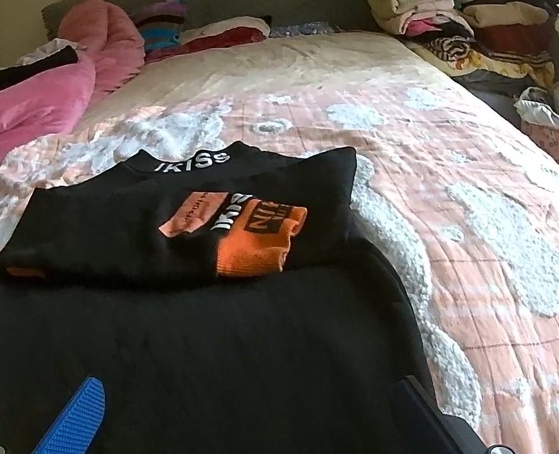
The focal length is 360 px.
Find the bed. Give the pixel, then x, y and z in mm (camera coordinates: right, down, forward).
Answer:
[511, 260], at (194, 20, 251)

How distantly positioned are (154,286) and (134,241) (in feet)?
0.193

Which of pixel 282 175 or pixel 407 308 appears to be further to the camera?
pixel 282 175

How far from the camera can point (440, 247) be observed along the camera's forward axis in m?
0.266

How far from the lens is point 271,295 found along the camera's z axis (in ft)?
0.782

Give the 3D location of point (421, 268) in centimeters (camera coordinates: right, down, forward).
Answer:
(10.5, 2.8, 24.7)

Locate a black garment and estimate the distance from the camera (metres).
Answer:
[181,363], 0.200 metres

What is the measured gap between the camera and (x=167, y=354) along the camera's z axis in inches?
8.09

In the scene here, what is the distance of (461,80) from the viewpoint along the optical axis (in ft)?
4.474

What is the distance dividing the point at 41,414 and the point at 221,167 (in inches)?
12.46

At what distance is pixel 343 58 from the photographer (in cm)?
103.0

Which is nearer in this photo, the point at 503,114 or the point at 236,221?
the point at 236,221

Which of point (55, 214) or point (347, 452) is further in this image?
point (55, 214)

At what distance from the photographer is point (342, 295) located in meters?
0.231

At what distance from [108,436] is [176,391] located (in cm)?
5.1

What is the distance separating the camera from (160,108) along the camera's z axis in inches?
28.93

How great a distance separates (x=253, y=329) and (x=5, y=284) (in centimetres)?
25.9

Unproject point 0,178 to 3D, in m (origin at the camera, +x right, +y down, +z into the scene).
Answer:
(-0.526, -0.117, 0.527)

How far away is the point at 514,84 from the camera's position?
1.293 metres
